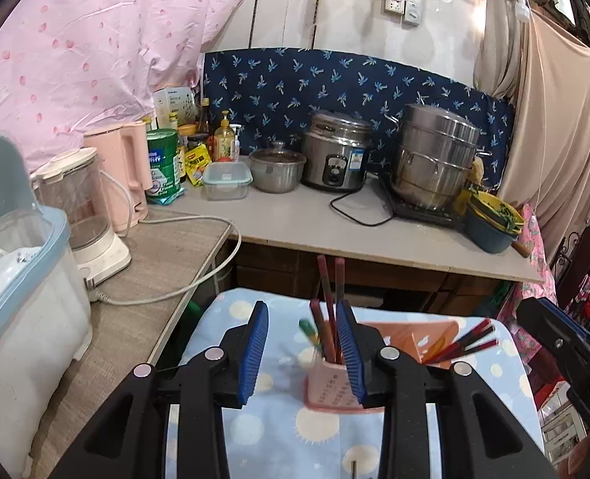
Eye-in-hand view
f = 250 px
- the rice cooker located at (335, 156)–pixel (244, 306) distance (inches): 21.3
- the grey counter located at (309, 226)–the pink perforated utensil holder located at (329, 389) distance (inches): 17.4
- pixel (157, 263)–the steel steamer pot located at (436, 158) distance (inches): 30.0
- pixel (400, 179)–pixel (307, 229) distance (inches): 14.8
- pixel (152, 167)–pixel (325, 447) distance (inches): 28.4
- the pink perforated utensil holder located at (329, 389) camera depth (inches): 9.9
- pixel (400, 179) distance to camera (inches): 29.2
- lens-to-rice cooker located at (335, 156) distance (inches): 29.4
